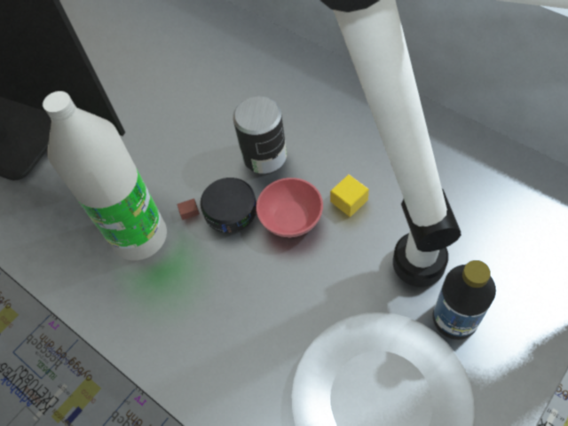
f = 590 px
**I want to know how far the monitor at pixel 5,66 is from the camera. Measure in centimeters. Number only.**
84.0

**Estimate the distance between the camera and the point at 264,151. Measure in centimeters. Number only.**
90.7

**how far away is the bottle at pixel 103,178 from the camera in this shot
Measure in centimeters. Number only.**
72.1

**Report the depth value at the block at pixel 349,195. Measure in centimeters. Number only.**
88.7

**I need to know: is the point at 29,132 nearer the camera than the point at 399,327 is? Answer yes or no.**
no

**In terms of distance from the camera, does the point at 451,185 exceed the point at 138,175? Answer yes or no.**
yes

